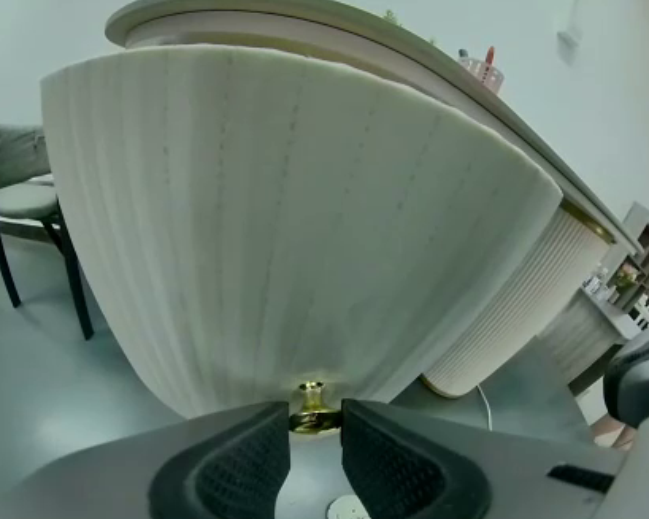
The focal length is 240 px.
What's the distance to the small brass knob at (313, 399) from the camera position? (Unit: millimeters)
I'd estimate 96 millimeters.
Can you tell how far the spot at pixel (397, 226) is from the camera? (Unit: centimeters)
Roughly 7.2 centimeters.
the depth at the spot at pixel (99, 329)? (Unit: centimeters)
64.1 centimeters or so.
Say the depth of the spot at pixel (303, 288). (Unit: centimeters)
I'd estimate 7.7 centimeters.
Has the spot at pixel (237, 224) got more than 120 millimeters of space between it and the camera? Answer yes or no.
No.
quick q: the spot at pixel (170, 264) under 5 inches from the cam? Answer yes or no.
Yes.
